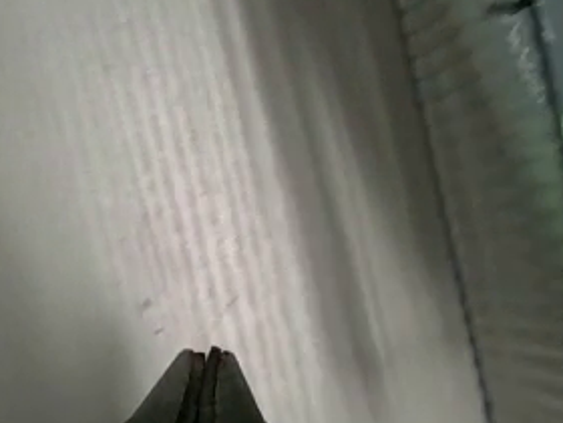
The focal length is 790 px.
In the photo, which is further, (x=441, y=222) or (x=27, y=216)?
(x=441, y=222)

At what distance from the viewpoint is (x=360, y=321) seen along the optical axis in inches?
9.07

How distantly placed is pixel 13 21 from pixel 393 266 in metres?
0.127

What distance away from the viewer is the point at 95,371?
8.32 inches

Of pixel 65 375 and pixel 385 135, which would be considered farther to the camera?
pixel 385 135

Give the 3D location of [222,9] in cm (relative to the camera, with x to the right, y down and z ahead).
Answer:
(-1.7, -5.7, 22.9)

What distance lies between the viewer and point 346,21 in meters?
0.238

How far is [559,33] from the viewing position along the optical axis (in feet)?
0.559

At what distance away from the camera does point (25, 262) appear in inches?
8.27

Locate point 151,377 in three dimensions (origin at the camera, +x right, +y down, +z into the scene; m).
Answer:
(-0.036, 0.046, 0.215)

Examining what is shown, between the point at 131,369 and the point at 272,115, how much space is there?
0.270ft

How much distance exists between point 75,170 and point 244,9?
67mm

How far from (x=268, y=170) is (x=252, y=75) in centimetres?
2.7

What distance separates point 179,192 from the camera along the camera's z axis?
222 mm

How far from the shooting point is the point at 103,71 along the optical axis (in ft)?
0.721

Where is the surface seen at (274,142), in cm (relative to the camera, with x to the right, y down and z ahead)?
(-0.2, -1.9, 22.9)

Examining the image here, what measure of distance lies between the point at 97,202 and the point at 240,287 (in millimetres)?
46

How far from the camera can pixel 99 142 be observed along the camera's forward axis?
0.218m

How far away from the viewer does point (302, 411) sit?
22.4 centimetres

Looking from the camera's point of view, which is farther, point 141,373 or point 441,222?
point 441,222

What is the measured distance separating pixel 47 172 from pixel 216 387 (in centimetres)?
11.5
